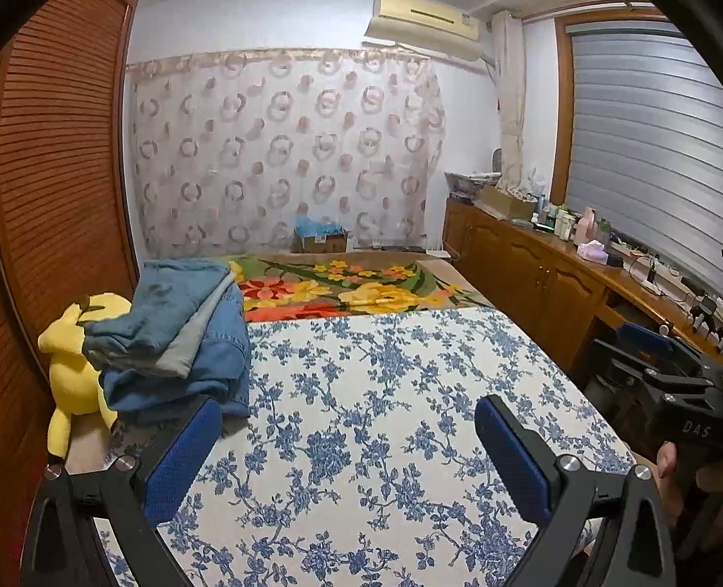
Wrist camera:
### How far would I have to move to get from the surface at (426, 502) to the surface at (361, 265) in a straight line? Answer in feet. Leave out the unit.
4.2

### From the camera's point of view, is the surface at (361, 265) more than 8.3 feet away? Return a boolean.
false

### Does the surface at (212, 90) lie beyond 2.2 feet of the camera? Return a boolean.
true

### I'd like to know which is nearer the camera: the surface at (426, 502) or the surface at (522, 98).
surface at (426, 502)

